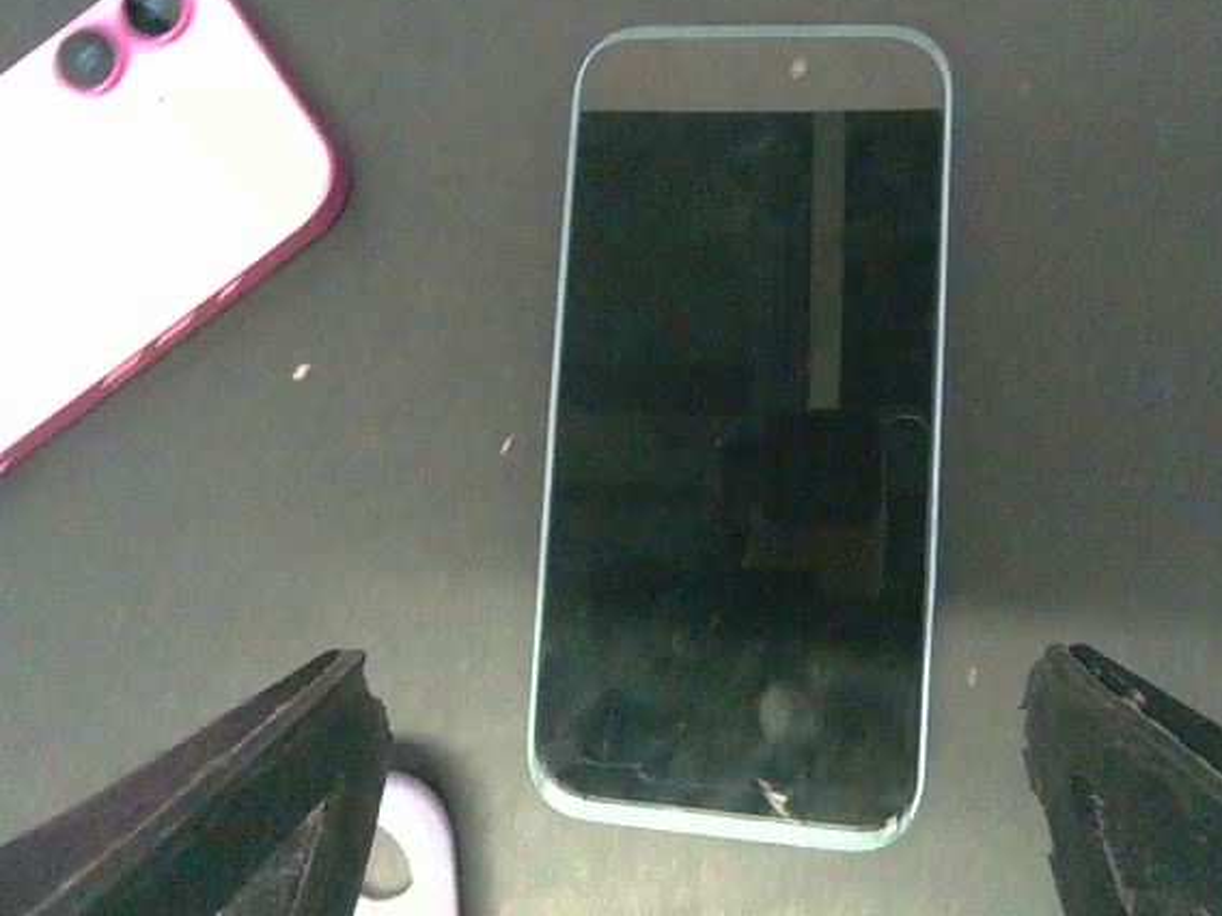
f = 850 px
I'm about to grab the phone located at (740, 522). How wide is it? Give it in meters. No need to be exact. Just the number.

0.07

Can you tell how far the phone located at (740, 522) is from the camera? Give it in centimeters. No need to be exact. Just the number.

16

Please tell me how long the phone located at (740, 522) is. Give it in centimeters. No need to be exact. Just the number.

16

